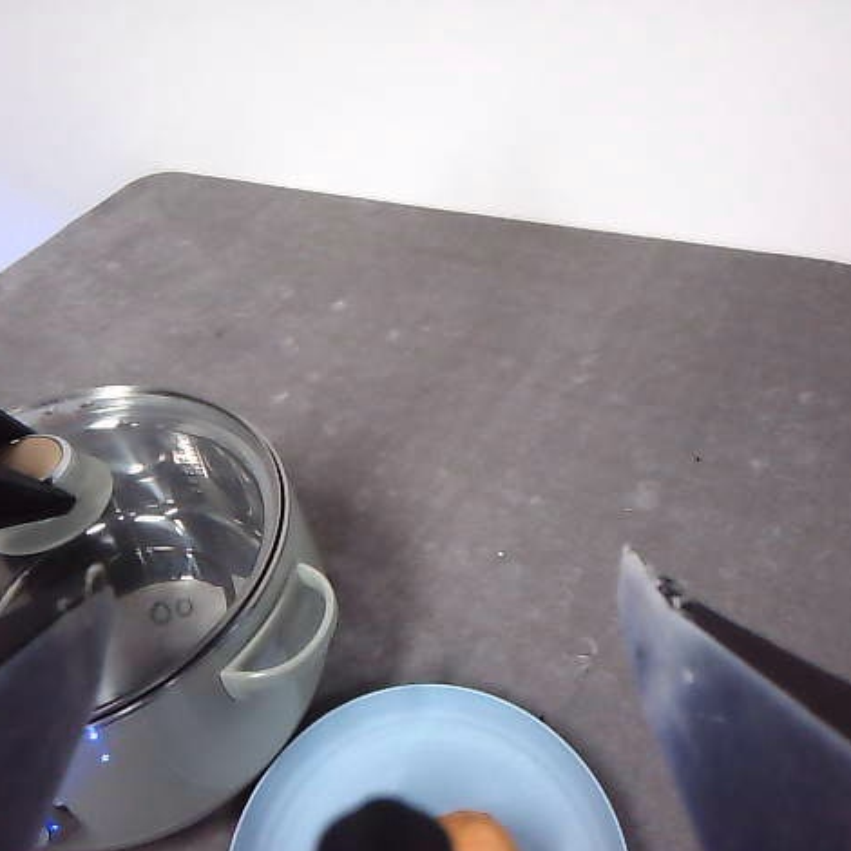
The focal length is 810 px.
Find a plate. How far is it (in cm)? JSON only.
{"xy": [442, 750], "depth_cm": 46.3}
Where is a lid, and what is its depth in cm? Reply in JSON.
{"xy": [185, 533], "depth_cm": 56.6}
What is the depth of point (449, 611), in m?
0.53
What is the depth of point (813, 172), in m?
0.71
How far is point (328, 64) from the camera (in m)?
0.88
